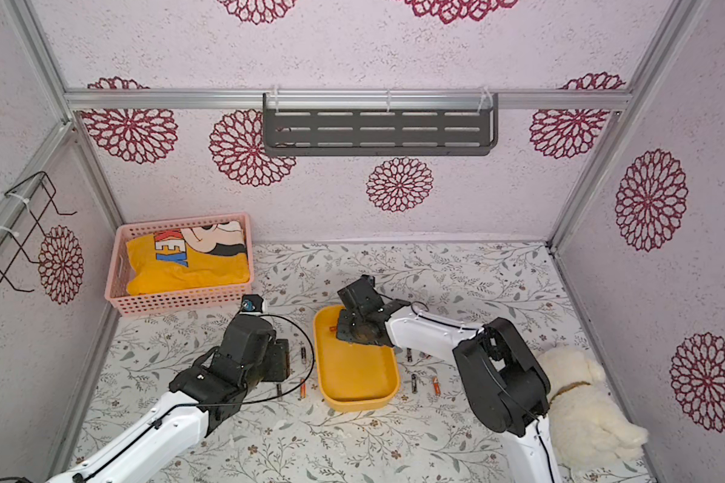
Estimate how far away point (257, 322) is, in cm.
65.9
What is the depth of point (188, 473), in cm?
85.6
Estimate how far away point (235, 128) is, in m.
1.024
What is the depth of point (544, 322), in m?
1.078
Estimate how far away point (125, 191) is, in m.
1.149
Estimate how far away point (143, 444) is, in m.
0.496
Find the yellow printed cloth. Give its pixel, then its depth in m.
(213, 251), 1.132 m
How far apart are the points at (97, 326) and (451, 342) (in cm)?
89.9
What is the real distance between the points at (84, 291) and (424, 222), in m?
0.881
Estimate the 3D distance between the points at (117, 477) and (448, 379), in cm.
71.0
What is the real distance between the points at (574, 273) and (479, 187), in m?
0.364
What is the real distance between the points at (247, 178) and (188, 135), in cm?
17.1
